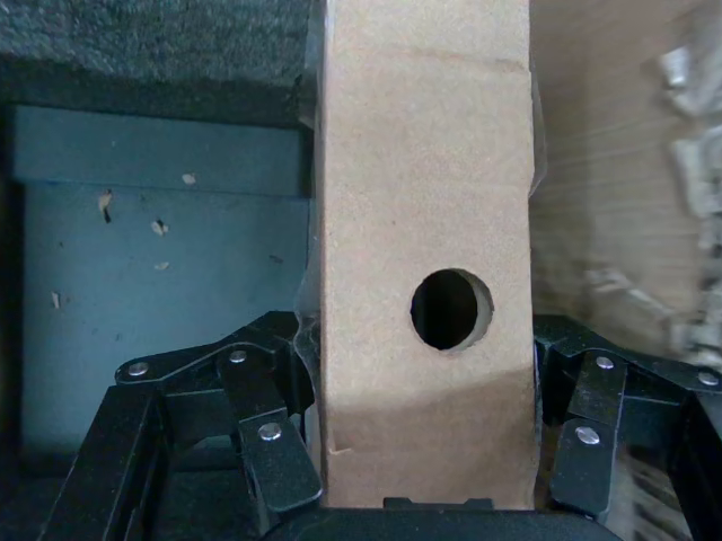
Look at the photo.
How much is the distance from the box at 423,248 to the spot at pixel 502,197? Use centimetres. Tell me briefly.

Around 2 centimetres.

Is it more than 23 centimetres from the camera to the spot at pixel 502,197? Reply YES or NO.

NO

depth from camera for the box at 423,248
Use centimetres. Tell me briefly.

Its depth is about 11 centimetres.

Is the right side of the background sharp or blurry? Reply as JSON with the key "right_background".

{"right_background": "blurry"}

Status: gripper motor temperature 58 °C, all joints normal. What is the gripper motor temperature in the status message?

The gripper motor temperature is 58 °C.

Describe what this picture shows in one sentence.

A black gripper is around a brown cardboard box with a round hole in it, with a dark bluish-grey surface dotted with small scraps on the left and blurry brown material on the right.

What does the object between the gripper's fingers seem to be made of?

It seems to be made of brown cardboard.

